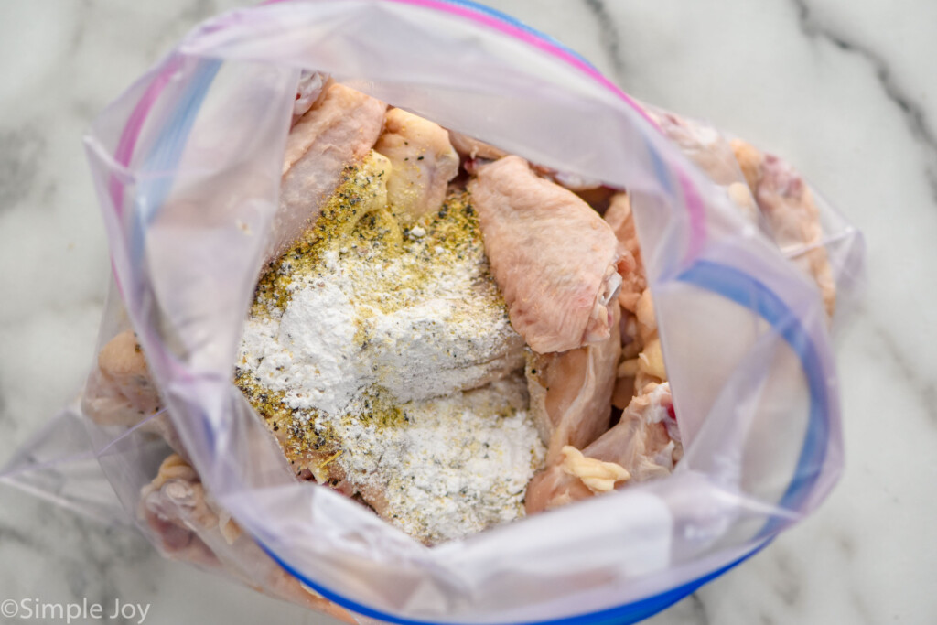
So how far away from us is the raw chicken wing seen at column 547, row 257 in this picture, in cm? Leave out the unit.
37.9
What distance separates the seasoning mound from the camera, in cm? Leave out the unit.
38.1
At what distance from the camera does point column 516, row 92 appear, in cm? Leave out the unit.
34.6
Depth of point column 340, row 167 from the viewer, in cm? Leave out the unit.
38.3
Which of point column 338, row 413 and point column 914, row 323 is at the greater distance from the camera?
point column 914, row 323
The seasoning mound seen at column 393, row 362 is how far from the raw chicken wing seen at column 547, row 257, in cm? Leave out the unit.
6.6
